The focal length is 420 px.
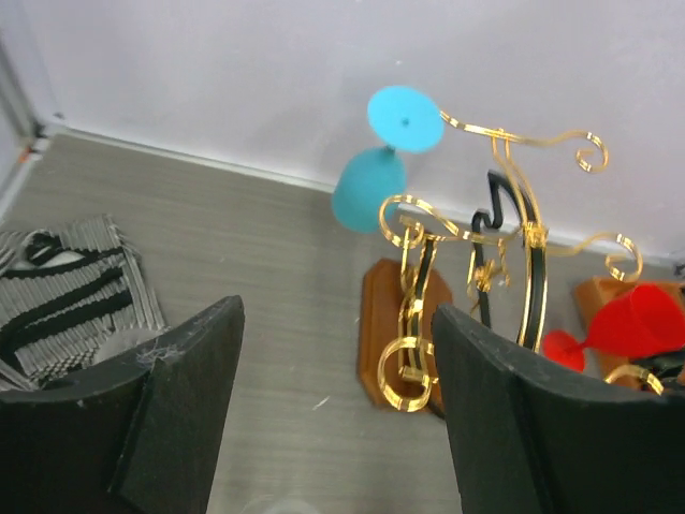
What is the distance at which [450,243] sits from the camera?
69.5 centimetres

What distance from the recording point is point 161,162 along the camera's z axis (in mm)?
629

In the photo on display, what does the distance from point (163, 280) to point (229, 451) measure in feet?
0.744

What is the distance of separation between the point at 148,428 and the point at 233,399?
44.8 centimetres

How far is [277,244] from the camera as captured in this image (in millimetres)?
611

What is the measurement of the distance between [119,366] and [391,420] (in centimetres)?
49.2

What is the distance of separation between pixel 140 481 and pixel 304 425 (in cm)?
45.4

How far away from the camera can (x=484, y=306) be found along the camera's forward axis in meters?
0.412

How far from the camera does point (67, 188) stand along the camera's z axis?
57.0 centimetres

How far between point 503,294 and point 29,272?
65.0cm

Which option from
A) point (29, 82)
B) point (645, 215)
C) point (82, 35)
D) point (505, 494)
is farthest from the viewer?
point (645, 215)

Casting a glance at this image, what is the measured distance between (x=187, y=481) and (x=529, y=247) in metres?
0.309

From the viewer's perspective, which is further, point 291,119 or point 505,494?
point 291,119

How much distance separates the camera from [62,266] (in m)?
0.502

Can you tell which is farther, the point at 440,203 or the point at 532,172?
the point at 440,203

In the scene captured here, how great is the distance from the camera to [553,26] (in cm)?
46.3

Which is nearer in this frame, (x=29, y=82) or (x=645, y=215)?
(x=29, y=82)

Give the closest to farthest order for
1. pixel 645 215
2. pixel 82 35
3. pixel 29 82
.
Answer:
pixel 82 35
pixel 29 82
pixel 645 215

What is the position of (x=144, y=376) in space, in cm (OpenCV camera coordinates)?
(-3.7, 2.2, 7.9)

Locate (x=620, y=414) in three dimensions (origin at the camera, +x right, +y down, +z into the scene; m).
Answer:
(0.033, 0.019, 0.050)

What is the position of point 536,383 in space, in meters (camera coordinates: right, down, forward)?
(0.035, 0.023, 0.075)

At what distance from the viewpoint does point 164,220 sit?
584mm

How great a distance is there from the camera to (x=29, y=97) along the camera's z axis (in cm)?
57.8
